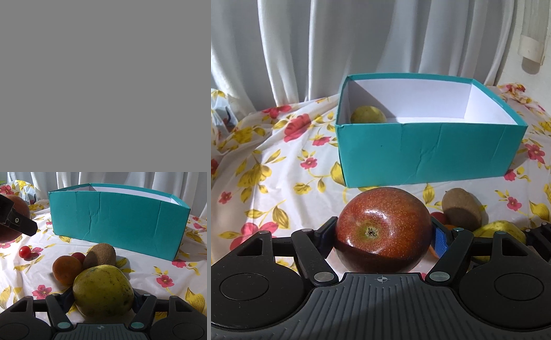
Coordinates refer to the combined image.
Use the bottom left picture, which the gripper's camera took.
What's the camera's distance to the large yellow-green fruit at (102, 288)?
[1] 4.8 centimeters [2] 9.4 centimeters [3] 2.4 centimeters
2
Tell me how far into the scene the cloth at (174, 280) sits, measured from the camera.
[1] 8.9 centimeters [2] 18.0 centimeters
2
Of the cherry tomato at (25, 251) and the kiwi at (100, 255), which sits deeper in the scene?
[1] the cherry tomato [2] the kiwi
1
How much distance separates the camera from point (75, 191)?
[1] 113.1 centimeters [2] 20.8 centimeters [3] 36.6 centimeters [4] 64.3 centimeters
2
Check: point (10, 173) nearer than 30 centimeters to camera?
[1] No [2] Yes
1
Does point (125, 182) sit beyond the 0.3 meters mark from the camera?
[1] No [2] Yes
2
